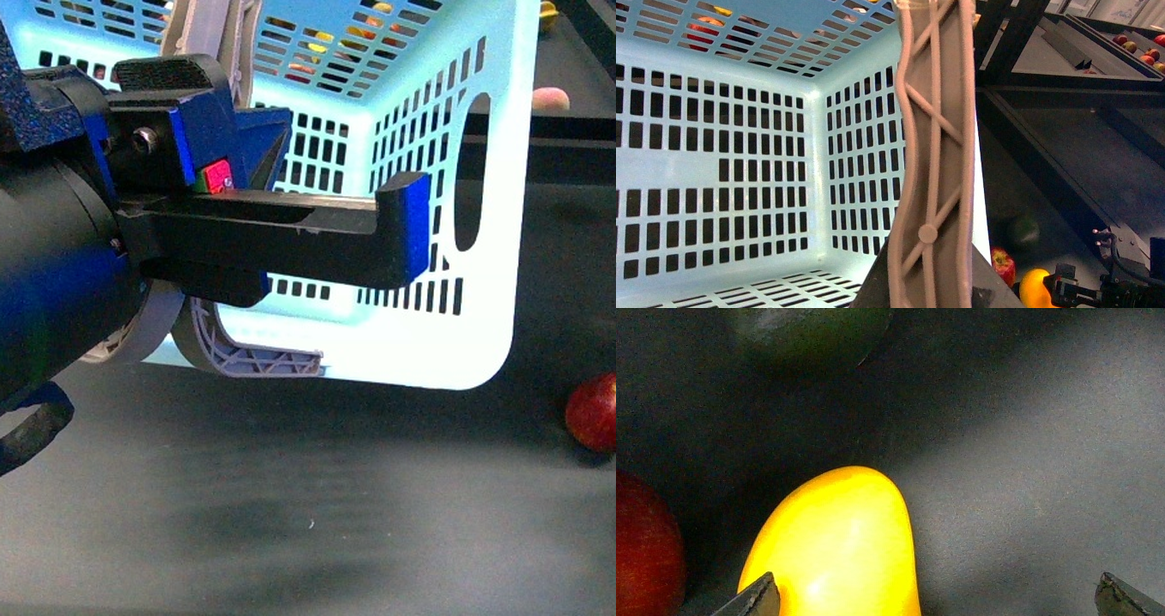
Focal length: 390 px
Q: The gripper must shift which way to line up with the mango at x=844, y=600, left or right?
A: left
Q: How much up or down, in end-effector terms, separates the jaws' aim from the mango at x=844, y=600 in mm? A rough figure will do. Just the number. Use signs: + is down.
A: 6
